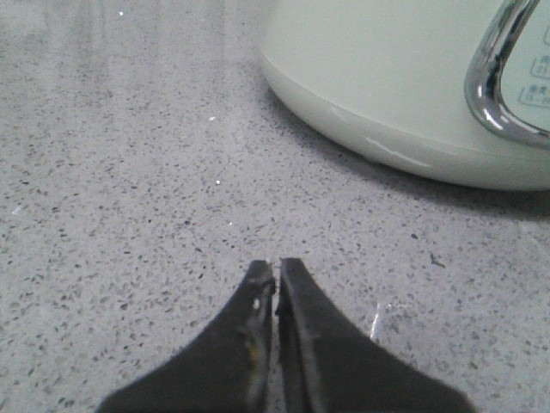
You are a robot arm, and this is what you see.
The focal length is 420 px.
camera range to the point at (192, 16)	43.5 centimeters
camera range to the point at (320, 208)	21.3 centimeters
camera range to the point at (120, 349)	14.0 centimeters
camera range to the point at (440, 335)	16.1 centimeters
